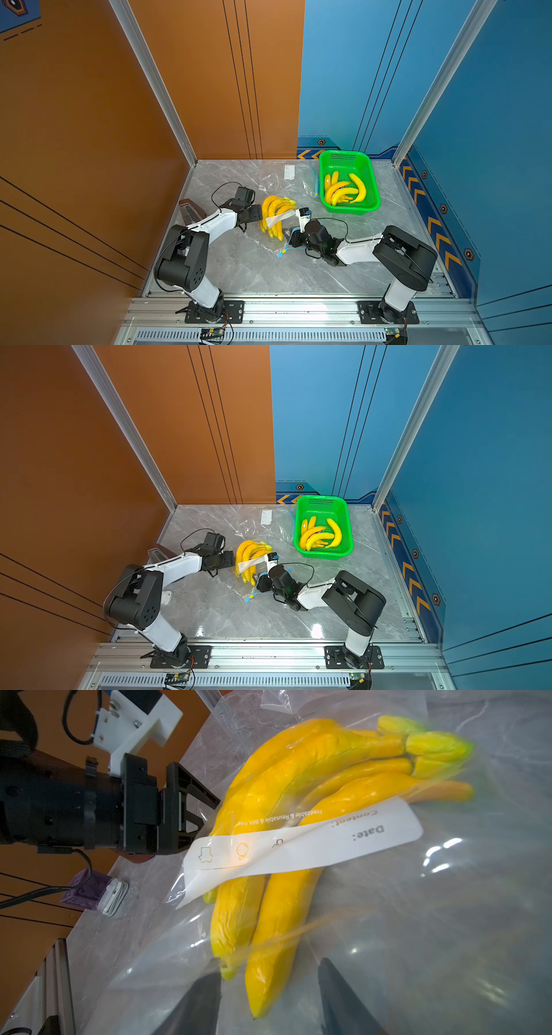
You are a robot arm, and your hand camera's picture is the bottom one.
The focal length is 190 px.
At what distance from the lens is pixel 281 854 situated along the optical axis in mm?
127

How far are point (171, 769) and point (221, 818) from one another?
53 mm

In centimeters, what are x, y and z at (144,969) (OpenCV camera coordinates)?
(-15.5, 12.8, 23.8)

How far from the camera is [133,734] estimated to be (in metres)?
0.175

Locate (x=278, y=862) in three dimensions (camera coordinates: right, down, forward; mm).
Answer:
(5, 2, 127)

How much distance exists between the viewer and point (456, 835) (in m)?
0.127

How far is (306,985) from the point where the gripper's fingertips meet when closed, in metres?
0.059

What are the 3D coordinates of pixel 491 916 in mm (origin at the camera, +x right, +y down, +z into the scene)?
(119, 29, 104)

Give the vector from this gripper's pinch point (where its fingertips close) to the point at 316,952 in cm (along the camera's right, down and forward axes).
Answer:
(3.4, 1.4, 4.7)

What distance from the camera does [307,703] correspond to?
0.983 feet

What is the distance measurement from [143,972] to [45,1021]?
0.228m

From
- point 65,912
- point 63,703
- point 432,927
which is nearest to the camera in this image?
point 432,927

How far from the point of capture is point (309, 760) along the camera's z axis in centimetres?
15.0

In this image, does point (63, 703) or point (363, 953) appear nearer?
point (363, 953)

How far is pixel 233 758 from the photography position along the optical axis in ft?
1.182

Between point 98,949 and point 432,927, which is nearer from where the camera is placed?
point 432,927

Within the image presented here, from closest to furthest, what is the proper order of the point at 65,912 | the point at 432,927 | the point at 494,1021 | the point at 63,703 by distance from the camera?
the point at 494,1021, the point at 432,927, the point at 63,703, the point at 65,912

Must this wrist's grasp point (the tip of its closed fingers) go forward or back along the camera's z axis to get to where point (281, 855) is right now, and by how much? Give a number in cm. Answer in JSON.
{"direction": "forward", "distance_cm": 3.2}

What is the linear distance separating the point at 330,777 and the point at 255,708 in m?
0.348

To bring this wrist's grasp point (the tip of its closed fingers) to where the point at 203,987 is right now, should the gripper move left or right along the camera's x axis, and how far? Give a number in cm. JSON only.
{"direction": "left", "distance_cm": 2.7}

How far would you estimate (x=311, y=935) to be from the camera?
0.149 meters

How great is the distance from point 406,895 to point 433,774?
0.271 ft

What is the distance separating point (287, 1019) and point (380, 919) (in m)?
0.091

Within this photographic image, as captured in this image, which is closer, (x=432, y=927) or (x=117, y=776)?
(x=432, y=927)

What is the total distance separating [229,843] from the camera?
5.82 inches

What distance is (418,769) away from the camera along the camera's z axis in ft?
0.447

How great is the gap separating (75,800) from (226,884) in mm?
122
